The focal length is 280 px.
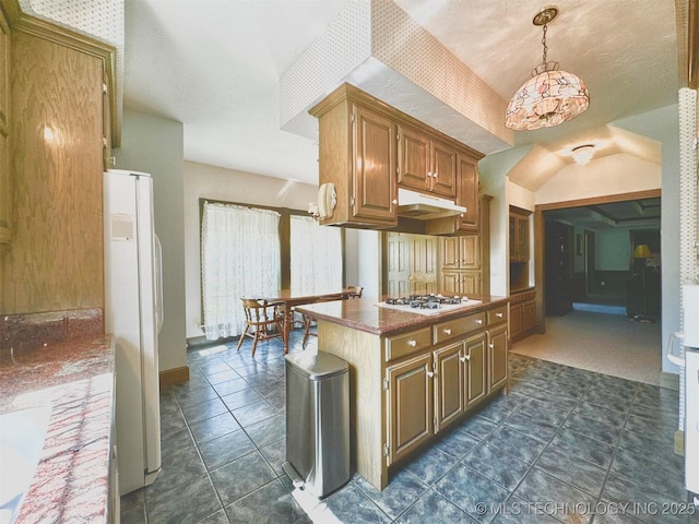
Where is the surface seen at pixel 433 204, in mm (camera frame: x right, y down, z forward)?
(703, -483, 2354)

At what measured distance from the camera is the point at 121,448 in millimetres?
1539

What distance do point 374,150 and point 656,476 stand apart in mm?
2684

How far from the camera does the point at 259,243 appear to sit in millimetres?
4754

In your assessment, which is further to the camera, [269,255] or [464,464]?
[269,255]

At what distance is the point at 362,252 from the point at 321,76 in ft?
14.7

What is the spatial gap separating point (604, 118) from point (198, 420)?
496 cm

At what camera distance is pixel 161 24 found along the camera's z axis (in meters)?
1.76

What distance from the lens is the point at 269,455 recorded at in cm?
188

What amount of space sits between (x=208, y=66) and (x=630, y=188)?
5299mm

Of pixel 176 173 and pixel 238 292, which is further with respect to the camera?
pixel 238 292

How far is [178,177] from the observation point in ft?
9.80

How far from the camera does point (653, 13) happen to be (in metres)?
1.73

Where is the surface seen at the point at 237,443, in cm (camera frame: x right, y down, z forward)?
(-80, 130, 200)

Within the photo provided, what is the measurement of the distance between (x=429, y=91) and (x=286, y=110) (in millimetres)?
1121

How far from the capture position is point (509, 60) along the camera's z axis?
2.12 m

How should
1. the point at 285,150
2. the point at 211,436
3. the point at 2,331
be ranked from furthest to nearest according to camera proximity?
the point at 285,150 → the point at 211,436 → the point at 2,331

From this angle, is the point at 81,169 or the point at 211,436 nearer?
the point at 81,169

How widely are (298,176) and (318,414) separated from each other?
4.33 m

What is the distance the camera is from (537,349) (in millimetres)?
3977

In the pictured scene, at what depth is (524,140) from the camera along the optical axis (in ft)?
11.6

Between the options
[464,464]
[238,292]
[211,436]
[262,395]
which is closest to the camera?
[464,464]

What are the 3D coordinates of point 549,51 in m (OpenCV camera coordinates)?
(1.47, -1.54, 2.05)
